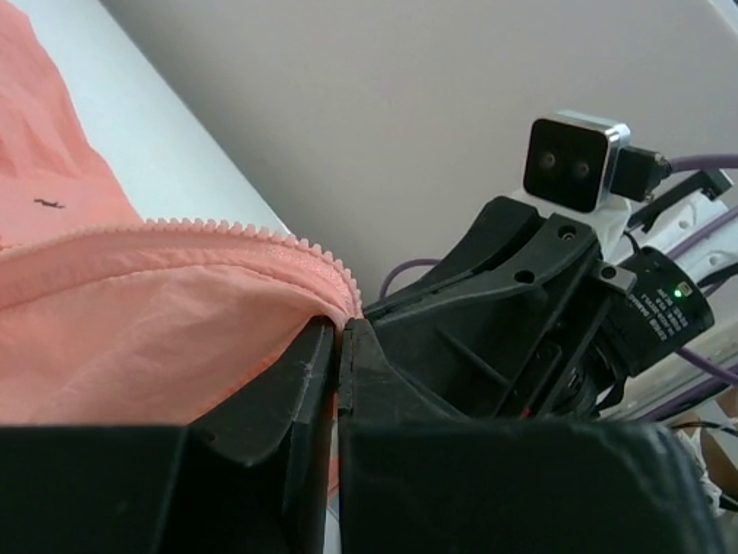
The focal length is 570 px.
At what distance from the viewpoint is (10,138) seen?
382 mm

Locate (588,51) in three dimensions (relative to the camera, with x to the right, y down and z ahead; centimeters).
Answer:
(26.1, -26.8, 67.4)

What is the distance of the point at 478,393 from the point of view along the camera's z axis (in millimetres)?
232

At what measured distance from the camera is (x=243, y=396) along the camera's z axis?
9.2 cm

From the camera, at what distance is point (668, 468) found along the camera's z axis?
0.112ft

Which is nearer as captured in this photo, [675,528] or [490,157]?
[675,528]

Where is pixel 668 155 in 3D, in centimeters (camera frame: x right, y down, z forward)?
(36.0, -14.6, 68.4)

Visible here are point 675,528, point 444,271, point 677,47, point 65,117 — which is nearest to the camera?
point 675,528

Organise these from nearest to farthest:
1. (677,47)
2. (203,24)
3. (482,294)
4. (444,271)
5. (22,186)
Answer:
(482,294)
(444,271)
(22,186)
(677,47)
(203,24)

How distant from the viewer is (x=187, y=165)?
0.65 meters

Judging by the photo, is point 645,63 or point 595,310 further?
point 645,63

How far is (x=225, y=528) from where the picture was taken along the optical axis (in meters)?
0.05

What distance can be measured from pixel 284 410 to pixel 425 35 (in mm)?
718

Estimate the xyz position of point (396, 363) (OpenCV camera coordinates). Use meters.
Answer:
(0.010, 0.030, 0.199)

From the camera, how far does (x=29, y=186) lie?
382 mm

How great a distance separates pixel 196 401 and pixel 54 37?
0.59 m

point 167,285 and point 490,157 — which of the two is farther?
point 490,157

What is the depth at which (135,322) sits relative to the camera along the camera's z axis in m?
0.16

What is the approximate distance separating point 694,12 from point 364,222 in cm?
46.8

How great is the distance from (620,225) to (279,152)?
0.61 m

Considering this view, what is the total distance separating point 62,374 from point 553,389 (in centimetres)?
18.7

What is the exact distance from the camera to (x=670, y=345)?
0.997 feet

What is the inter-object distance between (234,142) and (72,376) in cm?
71.1
